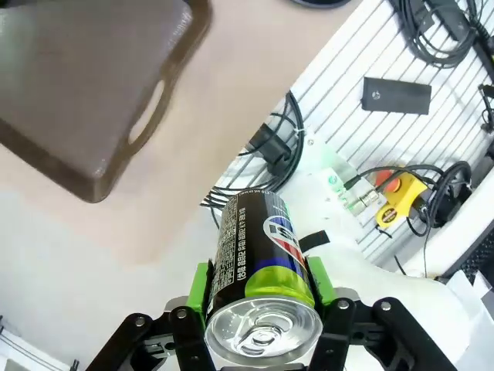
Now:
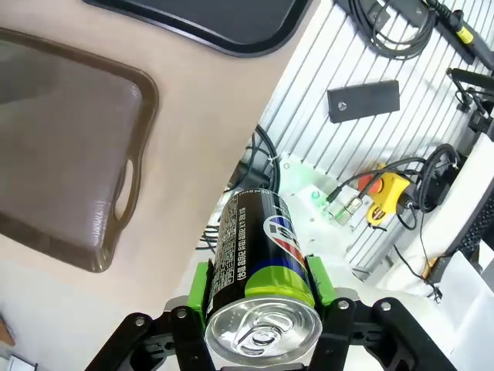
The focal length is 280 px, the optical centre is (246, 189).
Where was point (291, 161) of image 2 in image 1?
[315, 139]
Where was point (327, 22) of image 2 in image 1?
[376, 12]
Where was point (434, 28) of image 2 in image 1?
[471, 47]
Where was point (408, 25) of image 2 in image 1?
[449, 36]
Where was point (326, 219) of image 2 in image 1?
[342, 204]
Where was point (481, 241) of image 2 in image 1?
[477, 272]
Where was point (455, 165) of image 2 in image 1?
[468, 185]
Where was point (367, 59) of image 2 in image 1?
[406, 58]
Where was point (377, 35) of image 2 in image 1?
[420, 37]
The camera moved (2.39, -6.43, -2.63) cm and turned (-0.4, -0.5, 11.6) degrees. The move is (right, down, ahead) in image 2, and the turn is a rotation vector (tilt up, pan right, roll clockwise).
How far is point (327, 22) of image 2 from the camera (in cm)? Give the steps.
Same point in image 1: (376, 12)
Lens distortion: too large to triangulate
Depth ≈ 40.0 cm
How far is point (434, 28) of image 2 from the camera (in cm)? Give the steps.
Same point in image 1: (471, 47)
Lens distortion: too large to triangulate
Depth ≈ 41.8 cm
